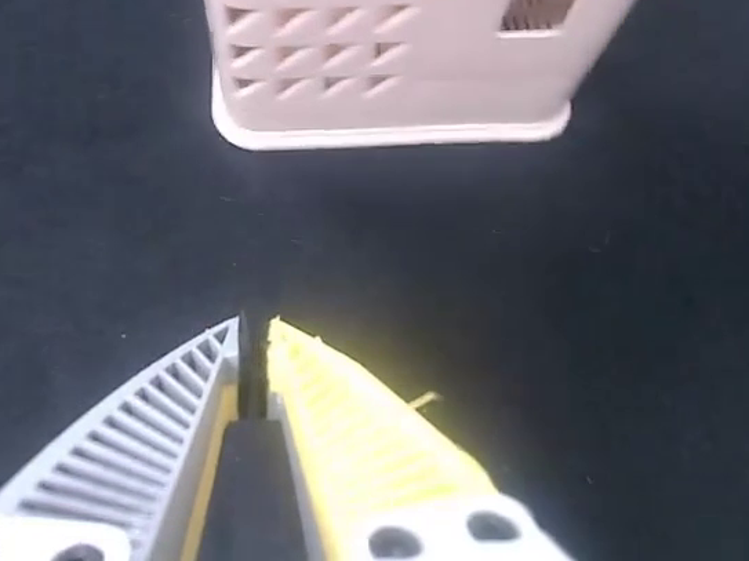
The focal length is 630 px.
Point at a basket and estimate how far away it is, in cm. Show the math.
Pixel: (378, 39)
Opposite edges: (208, 24), (620, 24)
Apparent size = 620 - 208 = 412 px
Real size ~ 13.4 cm
Depth = focal length * real size / apparent size = 630 * 13.4 / 412 = 20.5 cm
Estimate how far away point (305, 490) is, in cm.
8.7
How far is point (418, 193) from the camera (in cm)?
24.2
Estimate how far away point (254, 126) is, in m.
0.25
